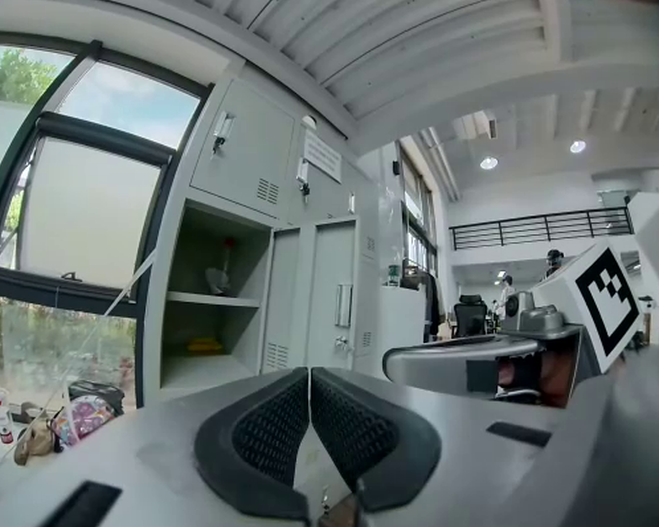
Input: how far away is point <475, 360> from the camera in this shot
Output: 0.101m.
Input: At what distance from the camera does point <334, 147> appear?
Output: 0.815m.
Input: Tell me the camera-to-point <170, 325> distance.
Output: 0.565m.
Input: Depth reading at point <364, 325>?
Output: 0.869m.
